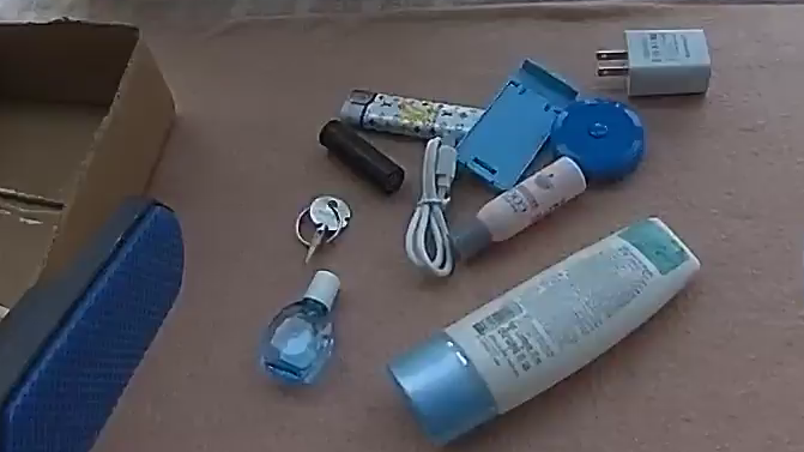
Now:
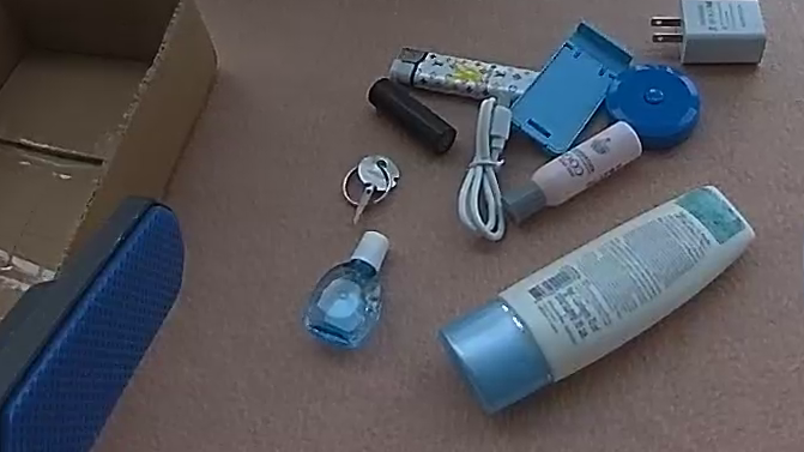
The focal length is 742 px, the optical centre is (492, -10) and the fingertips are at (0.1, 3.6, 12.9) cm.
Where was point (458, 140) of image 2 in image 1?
[406, 180]
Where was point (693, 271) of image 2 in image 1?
[635, 303]
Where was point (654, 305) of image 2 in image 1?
[596, 336]
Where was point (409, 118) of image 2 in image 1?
[358, 158]
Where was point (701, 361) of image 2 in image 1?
[646, 389]
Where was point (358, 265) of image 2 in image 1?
[310, 304]
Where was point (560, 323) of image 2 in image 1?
[502, 357]
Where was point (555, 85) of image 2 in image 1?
[499, 123]
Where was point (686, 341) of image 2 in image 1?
[630, 370]
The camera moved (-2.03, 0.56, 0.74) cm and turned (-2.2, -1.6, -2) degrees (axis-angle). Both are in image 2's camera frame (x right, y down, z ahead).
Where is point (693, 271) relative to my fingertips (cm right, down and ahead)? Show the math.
In image 1: (635, 303)
Lens distortion: too large to triangulate
Depth by eye ≈ 29.0 cm
Right of the camera ≈ 8.5 cm
Down from the camera ≈ 11.9 cm
Offset = (right, down, depth) - fingertips = (8.5, 11.9, 29.0) - (0.1, 3.6, 12.9) = (8.4, 8.3, 16.1) cm
Would the fingertips close on that exact spot? no
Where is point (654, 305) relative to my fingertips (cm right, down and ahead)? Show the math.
In image 1: (596, 336)
Lens distortion: too large to triangulate
Depth by eye ≈ 27.9 cm
Right of the camera ≈ 6.6 cm
Down from the camera ≈ 12.9 cm
Offset = (right, down, depth) - fingertips = (6.6, 12.9, 27.9) - (0.1, 3.6, 12.9) = (6.5, 9.3, 15.0) cm
Would the fingertips close on that exact spot? no
